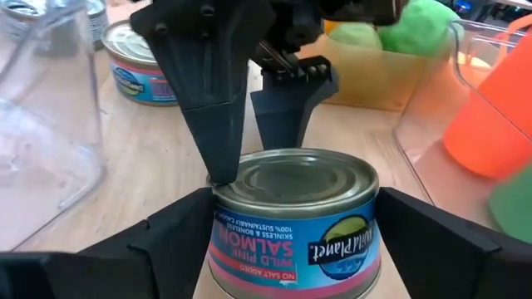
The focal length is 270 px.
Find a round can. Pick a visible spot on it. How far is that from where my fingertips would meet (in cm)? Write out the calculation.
Where the fingertips would meet: pixel (293, 197), depth ~ 10.9 cm
Round can: pixel (143, 84), depth ~ 21.6 cm
Ahead = object depth - fingertip depth = 21.6 - 10.9 = 10.7 cm
Right of the fingertips ~ -11.0 cm
Down from the fingertips ~ -7.3 cm
Distance = sqrt(ahead**2 + right**2 + down**2) = sqrt(10.7**2 + (-11.0)**2 + (-7.3)**2) = 17.0 cm
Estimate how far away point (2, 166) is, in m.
0.16
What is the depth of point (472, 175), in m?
0.24
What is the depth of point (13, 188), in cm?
15.4
